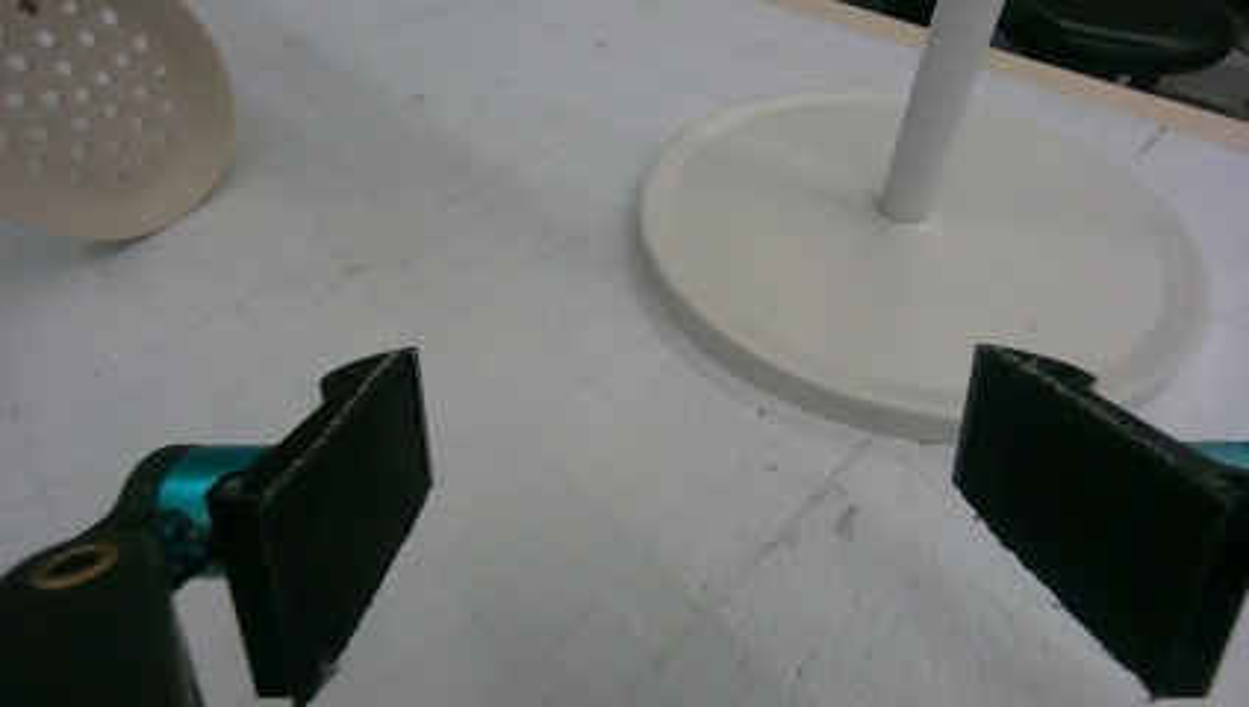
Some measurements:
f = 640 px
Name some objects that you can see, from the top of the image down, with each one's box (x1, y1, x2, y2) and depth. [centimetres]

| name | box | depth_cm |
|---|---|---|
| beige perforated skimmer | [0, 0, 233, 242] | 25.9 |
| white round stand | [642, 94, 1211, 442] | 23.7 |

